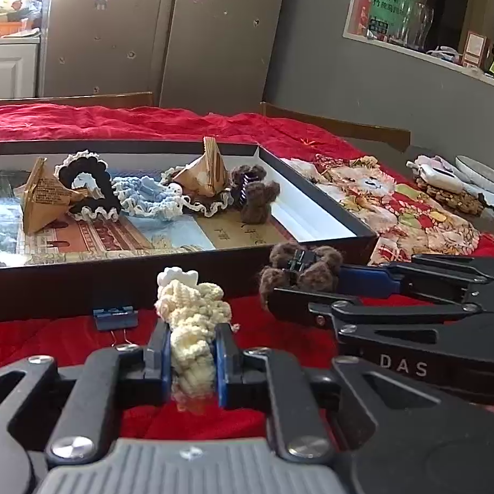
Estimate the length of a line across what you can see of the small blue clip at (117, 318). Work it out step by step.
True span ≈ 2.8 cm
Edges: (93, 321), (138, 316)
Apparent span = √((138 - 93)² + (321 - 316)²) = 45 px
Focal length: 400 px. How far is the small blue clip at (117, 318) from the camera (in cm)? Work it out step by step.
Depth = focal length · true span / apparent span = 400 · 2.8 / 45 = 24.9 cm
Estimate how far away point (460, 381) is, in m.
0.12
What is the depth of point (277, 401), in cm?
7.6
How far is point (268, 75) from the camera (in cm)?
170.3
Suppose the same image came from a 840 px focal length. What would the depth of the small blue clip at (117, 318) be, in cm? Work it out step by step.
Depth = focal length · true span / apparent span = 840 · 2.8 / 45 = 52.3 cm
